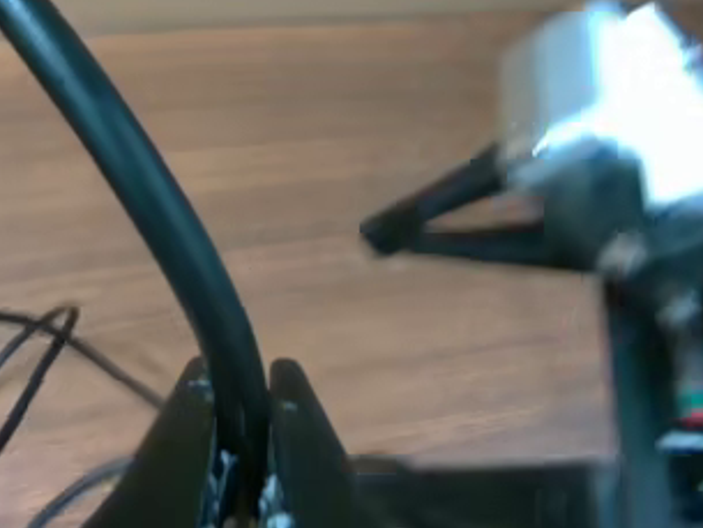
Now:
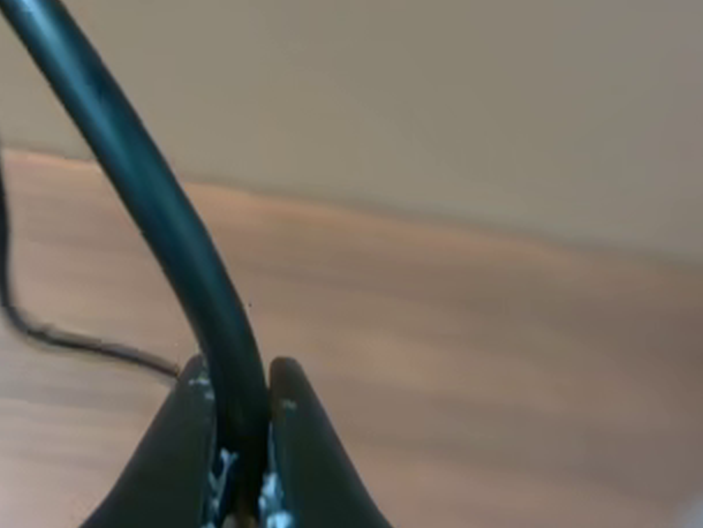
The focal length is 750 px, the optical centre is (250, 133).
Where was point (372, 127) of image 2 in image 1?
out of view
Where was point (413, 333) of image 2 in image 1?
[201, 137]
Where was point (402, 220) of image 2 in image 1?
[171, 29]
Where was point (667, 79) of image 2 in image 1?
out of view
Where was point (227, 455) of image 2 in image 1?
on the gripper
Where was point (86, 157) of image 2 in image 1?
out of view
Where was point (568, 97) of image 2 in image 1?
out of view
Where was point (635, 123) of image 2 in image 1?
out of view
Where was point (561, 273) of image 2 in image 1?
[334, 45]
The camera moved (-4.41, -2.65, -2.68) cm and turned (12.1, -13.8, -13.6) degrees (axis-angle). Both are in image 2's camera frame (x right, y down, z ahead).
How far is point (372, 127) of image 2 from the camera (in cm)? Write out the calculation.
Match in image 1: out of view, so can't triangulate
Estimated depth ≈ 63.5 cm
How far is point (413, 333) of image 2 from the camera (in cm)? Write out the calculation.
Match in image 1: (201, 137)
Lens distortion: small
With the camera's turn undone = (201, 137) rotated by (-12.1, 13.8, 13.6) degrees = (364, 308)
Disparity in x = 364 − 413 = -49 px
Pixels from centre = 364 − 250 = 114 px
Depth = (focal length × move right − pixels from centre × move ahead) / disparity = (750 × (-4.41) − 114 × (-2.68)) / (-49) = (-3307.5 − (-305.52)) / (-49) = -3001.98 / (-49) = 61.3 cm
